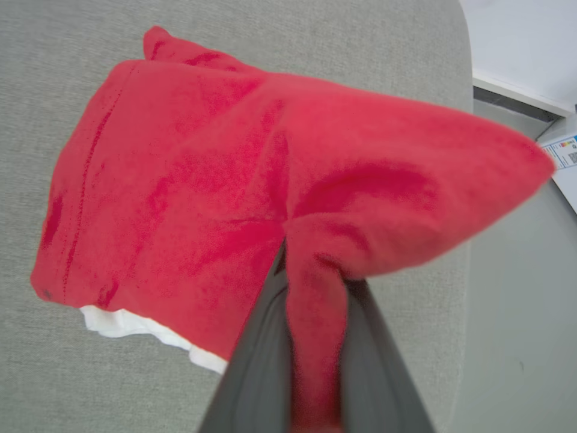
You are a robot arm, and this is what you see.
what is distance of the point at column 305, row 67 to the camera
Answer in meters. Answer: 0.222
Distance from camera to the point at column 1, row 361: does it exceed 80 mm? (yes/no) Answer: yes
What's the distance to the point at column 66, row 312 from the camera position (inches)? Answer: 7.1
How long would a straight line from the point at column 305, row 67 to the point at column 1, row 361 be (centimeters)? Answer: 27.2
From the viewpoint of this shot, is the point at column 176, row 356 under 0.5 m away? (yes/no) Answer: yes
